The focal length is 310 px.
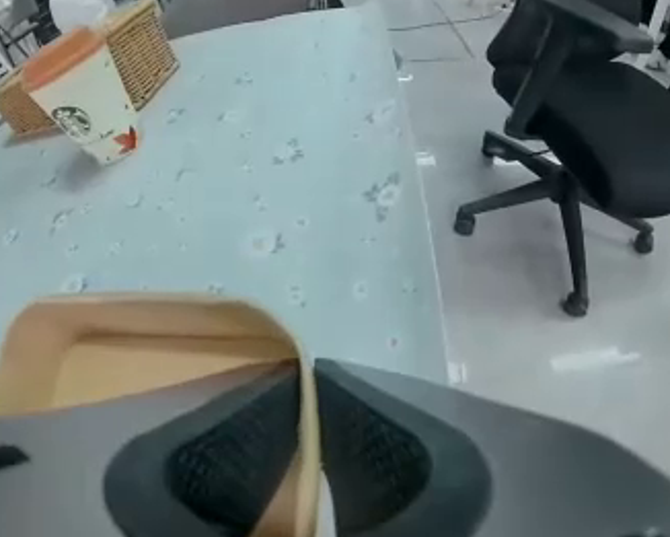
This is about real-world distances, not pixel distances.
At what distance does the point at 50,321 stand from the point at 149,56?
0.330m

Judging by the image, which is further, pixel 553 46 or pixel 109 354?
pixel 553 46

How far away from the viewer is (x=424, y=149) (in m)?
1.143

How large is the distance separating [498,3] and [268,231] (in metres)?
3.094

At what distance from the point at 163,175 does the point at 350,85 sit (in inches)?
7.07

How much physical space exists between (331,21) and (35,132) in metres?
0.482

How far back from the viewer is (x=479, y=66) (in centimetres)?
141.0

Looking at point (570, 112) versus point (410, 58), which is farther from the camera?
point (410, 58)

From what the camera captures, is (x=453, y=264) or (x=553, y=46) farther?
(x=453, y=264)

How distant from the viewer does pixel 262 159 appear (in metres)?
0.213

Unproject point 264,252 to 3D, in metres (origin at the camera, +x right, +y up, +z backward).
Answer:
(-0.040, 0.009, -0.174)

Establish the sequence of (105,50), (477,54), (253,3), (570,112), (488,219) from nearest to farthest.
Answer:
1. (105,50)
2. (570,112)
3. (253,3)
4. (488,219)
5. (477,54)

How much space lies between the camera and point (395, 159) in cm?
18.6

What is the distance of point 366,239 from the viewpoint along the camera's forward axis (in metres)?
0.165

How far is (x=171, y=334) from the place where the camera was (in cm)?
13.8

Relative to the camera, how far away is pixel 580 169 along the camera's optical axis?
0.487 meters

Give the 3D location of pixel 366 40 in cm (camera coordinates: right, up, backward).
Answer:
(4.0, 24.8, -28.4)

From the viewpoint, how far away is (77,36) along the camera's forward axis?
15.3 centimetres

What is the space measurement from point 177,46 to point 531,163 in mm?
1027

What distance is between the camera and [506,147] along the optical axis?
948 mm

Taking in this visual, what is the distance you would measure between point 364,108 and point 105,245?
0.226 m

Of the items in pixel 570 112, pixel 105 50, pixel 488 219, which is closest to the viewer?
pixel 105 50

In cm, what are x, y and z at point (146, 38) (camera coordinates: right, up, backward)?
(-22.4, 26.9, -26.7)
